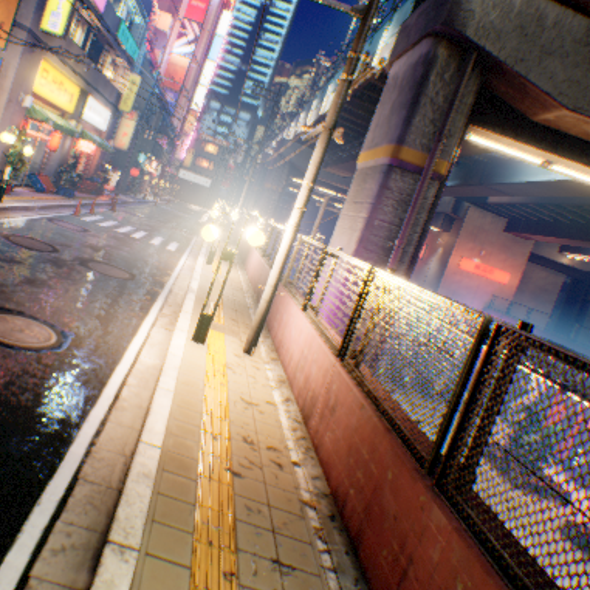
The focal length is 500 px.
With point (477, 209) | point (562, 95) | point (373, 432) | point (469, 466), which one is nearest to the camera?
point (469, 466)

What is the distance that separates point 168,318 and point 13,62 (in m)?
12.0

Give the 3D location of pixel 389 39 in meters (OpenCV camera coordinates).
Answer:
(3.65, -10.14, 19.30)

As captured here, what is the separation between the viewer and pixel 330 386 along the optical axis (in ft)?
20.5

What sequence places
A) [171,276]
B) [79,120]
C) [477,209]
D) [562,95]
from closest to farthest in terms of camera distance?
[562,95] → [171,276] → [79,120] → [477,209]

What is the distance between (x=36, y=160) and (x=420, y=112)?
18.2 m

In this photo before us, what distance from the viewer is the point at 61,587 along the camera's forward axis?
3151 millimetres

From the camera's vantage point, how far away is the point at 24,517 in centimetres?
353

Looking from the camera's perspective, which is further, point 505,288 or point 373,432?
point 505,288

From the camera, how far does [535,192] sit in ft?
86.4

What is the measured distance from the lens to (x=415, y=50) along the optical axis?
1288 centimetres

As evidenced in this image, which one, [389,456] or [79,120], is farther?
[79,120]

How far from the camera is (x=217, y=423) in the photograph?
580cm

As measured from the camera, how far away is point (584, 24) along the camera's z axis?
39.1ft

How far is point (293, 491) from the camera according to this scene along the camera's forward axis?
510 centimetres

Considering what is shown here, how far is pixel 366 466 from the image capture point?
475 centimetres

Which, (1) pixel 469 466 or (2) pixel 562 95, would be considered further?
(2) pixel 562 95

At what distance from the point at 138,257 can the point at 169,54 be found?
180ft

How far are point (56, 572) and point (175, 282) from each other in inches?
424

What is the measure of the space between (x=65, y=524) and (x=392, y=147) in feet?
36.4

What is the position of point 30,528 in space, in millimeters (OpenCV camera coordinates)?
(-1883, 1639, 3468)

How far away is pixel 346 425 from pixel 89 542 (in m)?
2.75

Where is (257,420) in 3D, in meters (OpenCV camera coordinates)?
(-0.51, 1.51, 6.36)
